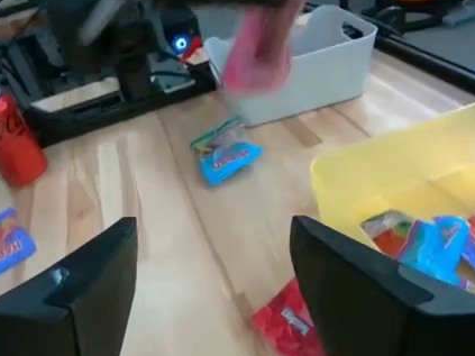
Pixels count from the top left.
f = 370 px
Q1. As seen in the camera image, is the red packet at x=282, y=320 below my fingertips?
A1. Yes.

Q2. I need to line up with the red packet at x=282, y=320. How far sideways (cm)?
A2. 5.7 cm right.

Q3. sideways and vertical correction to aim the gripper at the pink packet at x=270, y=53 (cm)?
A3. 3.9 cm right / 4.6 cm up.

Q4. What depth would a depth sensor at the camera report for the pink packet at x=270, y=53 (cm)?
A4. Approx. 22.7 cm.

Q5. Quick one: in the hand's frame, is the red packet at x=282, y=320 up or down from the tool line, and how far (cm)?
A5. 13.7 cm down.

